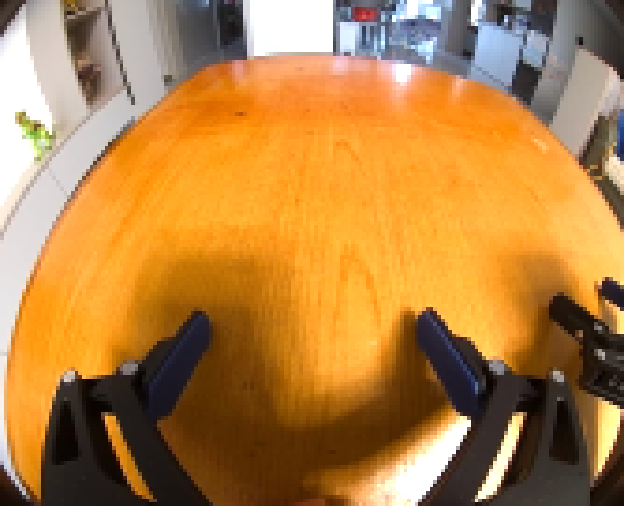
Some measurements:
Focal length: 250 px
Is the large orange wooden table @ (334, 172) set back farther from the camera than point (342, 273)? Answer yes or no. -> yes
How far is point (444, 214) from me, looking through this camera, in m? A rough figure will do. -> 0.14 m
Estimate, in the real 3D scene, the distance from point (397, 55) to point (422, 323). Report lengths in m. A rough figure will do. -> 3.46 m
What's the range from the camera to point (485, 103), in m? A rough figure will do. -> 0.29 m
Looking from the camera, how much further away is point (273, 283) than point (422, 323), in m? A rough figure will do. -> 0.02 m
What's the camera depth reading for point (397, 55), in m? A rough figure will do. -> 2.29 m
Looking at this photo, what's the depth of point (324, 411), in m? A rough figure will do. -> 0.09 m
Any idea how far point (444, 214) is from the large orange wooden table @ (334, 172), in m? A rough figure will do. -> 0.08 m
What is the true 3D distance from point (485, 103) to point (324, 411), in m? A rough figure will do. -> 0.47 m
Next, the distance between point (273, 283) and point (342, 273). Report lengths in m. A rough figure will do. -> 0.03 m
